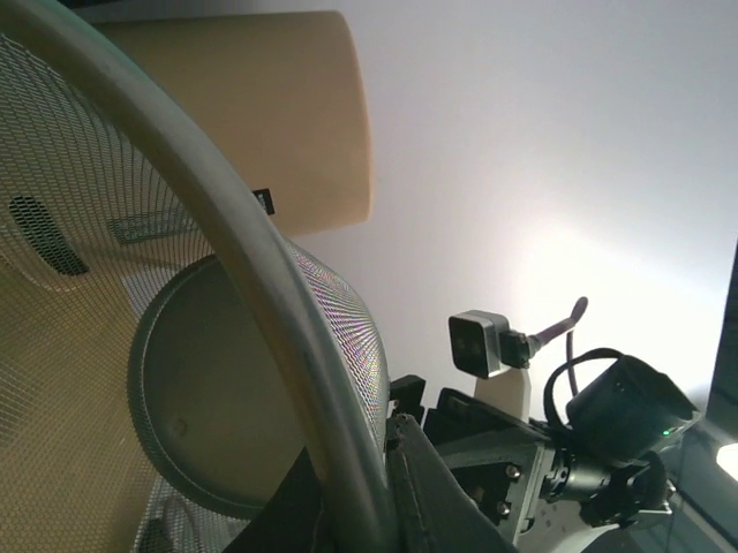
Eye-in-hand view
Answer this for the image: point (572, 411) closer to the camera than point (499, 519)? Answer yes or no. No
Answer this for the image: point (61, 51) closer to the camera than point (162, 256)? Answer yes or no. Yes
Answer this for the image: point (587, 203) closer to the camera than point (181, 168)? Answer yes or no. No
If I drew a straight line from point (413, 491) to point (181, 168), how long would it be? 2.2 inches
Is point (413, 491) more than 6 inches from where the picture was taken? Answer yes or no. No
